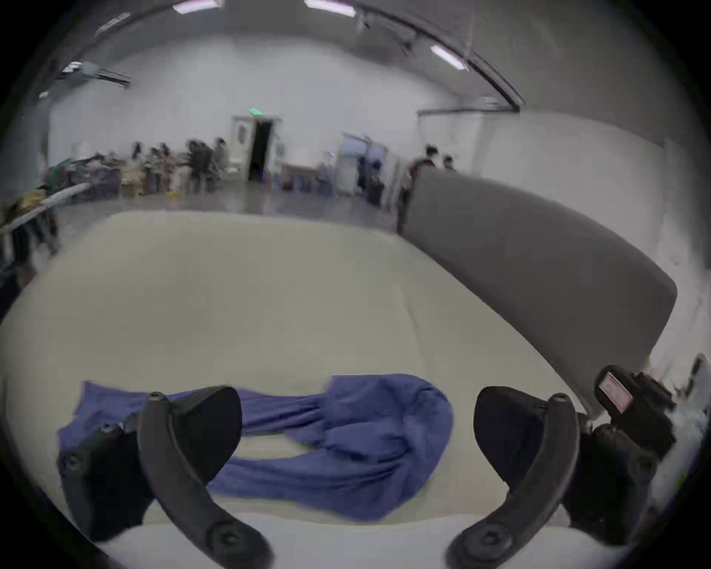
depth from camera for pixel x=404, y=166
584.0 cm
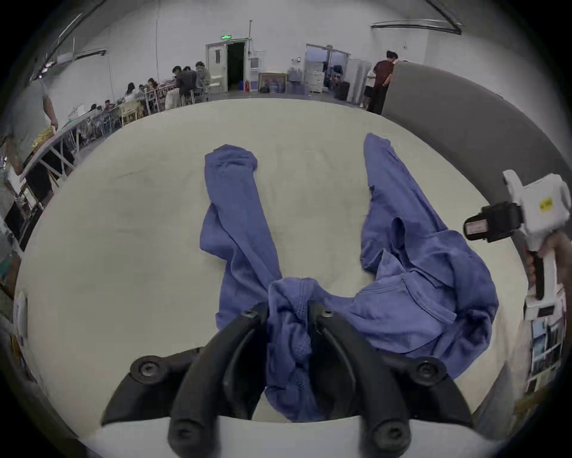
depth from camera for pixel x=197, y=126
46.4 cm
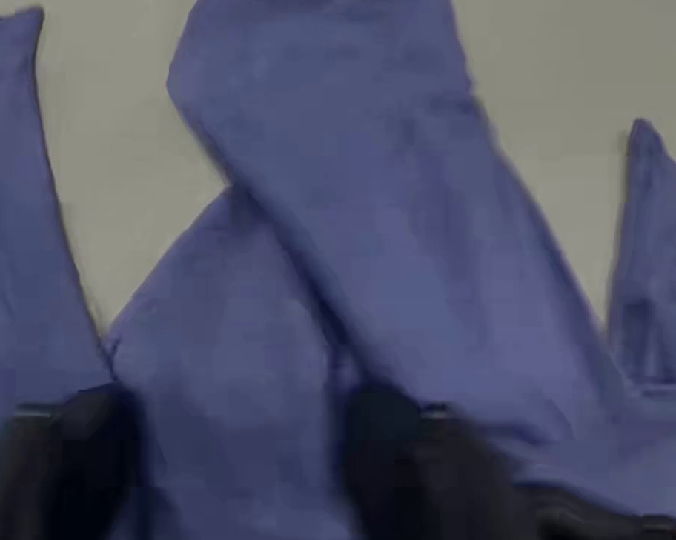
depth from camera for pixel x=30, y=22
15.2 cm
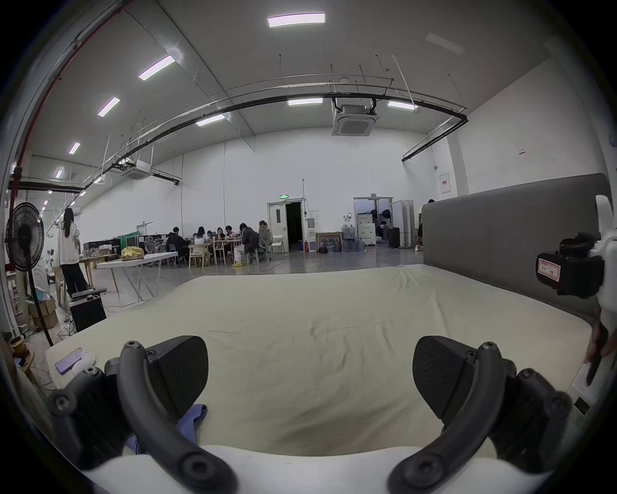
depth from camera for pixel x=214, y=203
721.8 cm
